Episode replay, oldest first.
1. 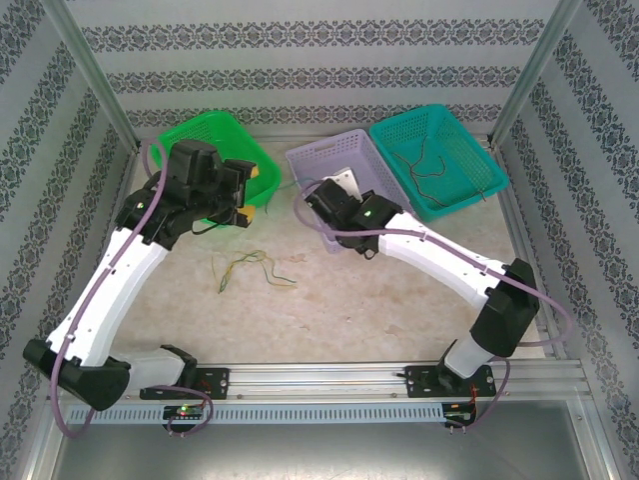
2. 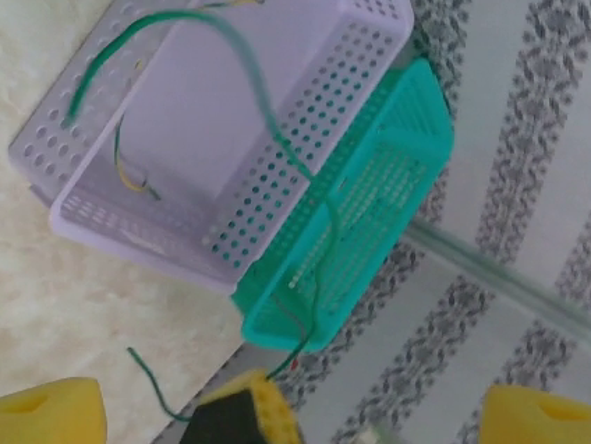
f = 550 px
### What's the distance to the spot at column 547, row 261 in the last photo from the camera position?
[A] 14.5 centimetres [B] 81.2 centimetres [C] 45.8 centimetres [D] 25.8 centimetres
B

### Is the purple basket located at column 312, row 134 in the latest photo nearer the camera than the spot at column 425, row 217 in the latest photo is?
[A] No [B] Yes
B

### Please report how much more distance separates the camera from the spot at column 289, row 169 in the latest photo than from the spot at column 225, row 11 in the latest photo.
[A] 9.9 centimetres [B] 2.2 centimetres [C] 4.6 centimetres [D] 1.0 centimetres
A

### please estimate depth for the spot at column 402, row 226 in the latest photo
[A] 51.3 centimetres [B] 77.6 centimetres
B

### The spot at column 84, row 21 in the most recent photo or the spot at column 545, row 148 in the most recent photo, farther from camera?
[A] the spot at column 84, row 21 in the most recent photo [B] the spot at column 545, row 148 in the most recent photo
B

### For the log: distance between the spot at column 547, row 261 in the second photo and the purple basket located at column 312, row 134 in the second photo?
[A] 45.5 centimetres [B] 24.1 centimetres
A

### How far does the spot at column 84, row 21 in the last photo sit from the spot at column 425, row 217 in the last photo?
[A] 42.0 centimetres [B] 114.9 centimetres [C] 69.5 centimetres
C

